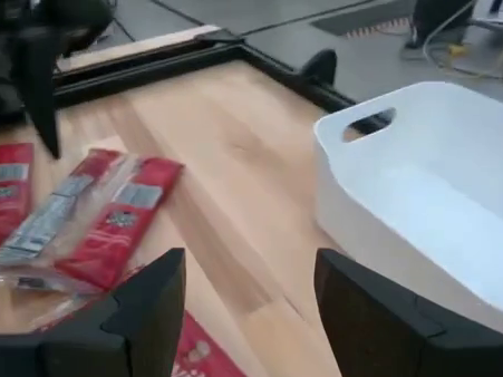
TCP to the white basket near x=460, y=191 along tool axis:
19.0 cm
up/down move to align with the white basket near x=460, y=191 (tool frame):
4.2 cm down
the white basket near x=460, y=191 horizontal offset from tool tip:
19.2 cm right
